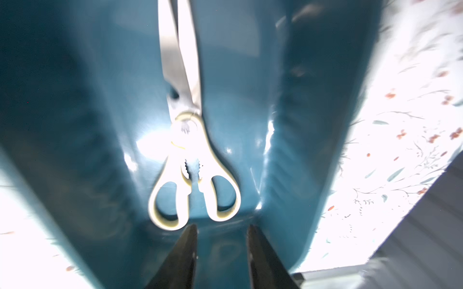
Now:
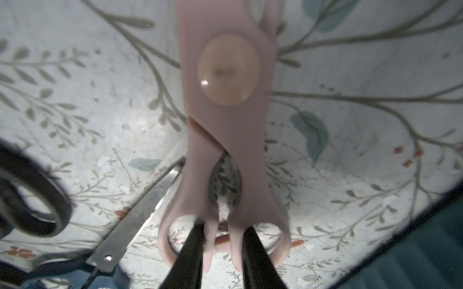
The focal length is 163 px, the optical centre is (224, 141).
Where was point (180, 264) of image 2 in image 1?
on the gripper
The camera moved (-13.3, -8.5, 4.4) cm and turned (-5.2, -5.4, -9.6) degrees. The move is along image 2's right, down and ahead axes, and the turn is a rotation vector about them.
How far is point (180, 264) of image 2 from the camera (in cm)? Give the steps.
Match in image 1: it moves with the camera, so can't triangulate
Depth by eye ≈ 6.6 cm
